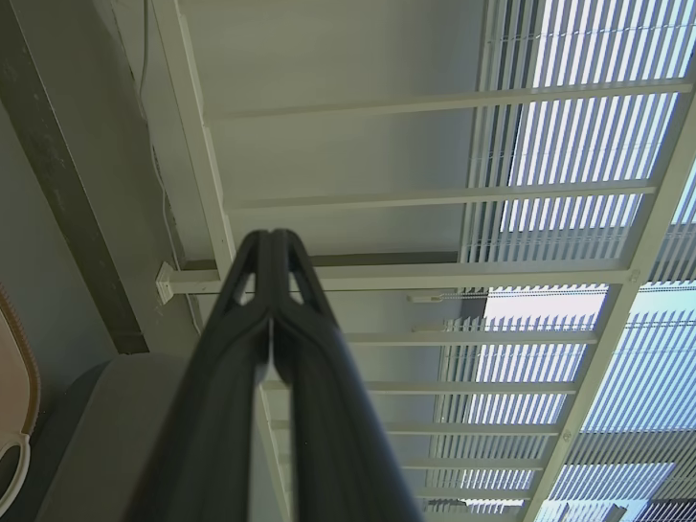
> If I'm looking through this camera, how far away is the point at (518,7)? Report lengths in inches.
Seen from the camera, the point at (518,7) lies at a depth of 32.5 in.
> What's the range from the camera to the point at (679,265)? Report lengths in inches.
The distance from the camera to the point at (679,265) is 50.8 in.
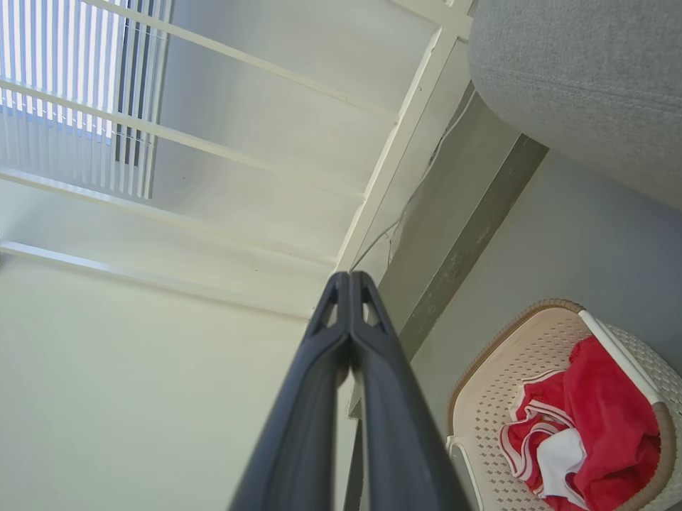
> If I'm looking through this camera, how far away is the point at (380,111)? Report lengths in inches.
Seen from the camera, the point at (380,111) lies at a depth of 28.1 in.
> What's the range from the camera to the point at (312,197)? Report lengths in inches.
The distance from the camera to the point at (312,197) is 41.5 in.
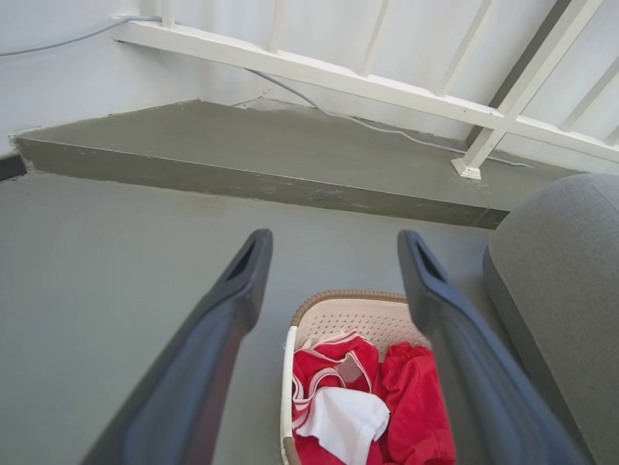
> If I'm looking through this camera, how far away is the point at (377,90)? Report lengths in inches.
Seen from the camera, the point at (377,90) lies at a depth of 25.3 in.
> What's the range from the camera to the point at (18,73)? Report lengths in inches.
The distance from the camera to the point at (18,73) is 18.3 in.
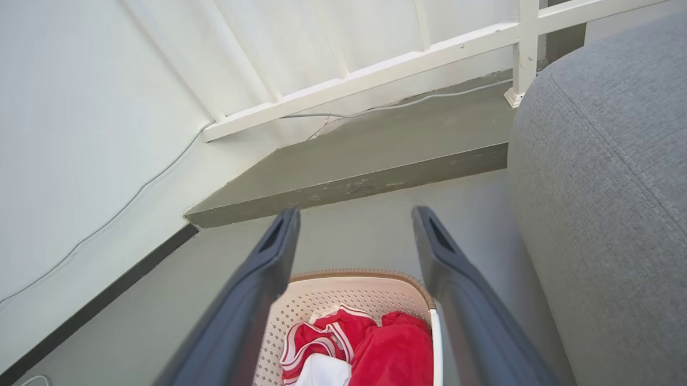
> If I'm looking through this camera, how far away is the point at (613,149)? Report lengths in inches.
Seen from the camera, the point at (613,149) lies at a depth of 8.1 in.
> What's the range from the camera to the point at (442,132)? Report lengths in inches.
The distance from the camera to the point at (442,132) is 26.7 in.
